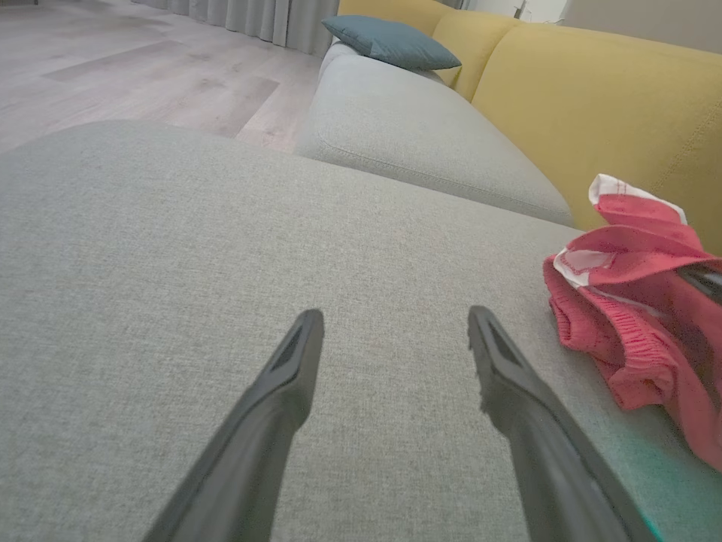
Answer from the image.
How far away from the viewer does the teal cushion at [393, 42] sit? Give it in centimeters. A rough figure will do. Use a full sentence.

The range from the camera to the teal cushion at [393, 42] is 155 cm.

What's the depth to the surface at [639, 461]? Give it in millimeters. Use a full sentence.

The surface at [639, 461] sits 202 mm from the camera.

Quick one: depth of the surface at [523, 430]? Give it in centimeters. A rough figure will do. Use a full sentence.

The depth of the surface at [523, 430] is 7 cm.

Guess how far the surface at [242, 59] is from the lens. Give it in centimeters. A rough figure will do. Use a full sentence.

The z-distance from the camera to the surface at [242, 59] is 250 cm.

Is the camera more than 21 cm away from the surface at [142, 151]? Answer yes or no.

yes

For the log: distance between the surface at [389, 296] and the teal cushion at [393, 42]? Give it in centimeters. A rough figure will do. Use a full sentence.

The actual distance between the surface at [389, 296] and the teal cushion at [393, 42] is close to 162 cm.

